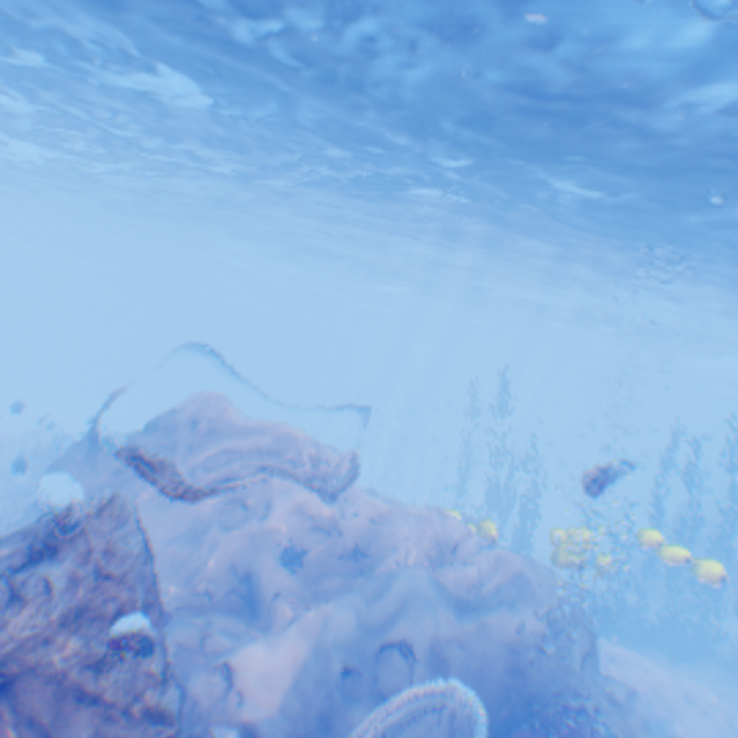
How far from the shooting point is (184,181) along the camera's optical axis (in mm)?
36121

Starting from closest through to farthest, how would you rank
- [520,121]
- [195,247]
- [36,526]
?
[36,526]
[520,121]
[195,247]

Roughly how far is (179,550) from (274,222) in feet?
86.7

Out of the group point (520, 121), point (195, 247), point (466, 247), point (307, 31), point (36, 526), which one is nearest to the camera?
point (36, 526)

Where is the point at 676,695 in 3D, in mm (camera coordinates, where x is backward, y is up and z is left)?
(-24991, -8287, -8246)

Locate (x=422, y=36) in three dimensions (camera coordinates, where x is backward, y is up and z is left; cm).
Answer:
(-1516, 613, -98)

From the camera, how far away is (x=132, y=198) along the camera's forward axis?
44.3 m

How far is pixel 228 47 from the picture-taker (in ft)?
60.0

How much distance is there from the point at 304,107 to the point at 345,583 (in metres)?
11.3

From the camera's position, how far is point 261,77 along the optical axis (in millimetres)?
19838

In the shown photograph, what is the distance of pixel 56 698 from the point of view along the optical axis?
30.1 feet

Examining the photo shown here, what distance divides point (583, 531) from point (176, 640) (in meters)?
8.75

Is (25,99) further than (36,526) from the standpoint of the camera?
Yes

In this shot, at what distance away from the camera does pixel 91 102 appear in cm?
2615

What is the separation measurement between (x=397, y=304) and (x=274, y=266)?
11640mm

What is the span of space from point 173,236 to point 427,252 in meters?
23.3

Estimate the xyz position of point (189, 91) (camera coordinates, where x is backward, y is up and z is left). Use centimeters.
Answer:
(-2243, 740, 471)

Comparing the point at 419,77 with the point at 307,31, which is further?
the point at 419,77

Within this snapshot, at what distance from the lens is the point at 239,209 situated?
39.9 metres

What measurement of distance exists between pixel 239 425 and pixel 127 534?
9306 millimetres

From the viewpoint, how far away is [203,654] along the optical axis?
1426cm

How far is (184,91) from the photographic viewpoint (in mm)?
22544
